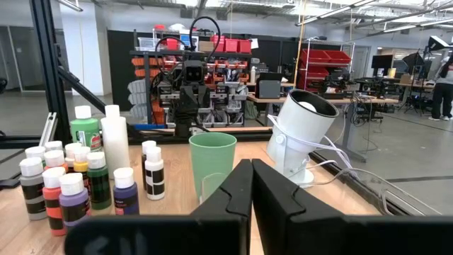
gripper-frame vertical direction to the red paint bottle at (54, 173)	down
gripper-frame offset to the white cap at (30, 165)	left: 31.8 cm / down: 12.2 cm / forward: 21.7 cm
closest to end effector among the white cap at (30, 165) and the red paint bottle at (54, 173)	red paint bottle
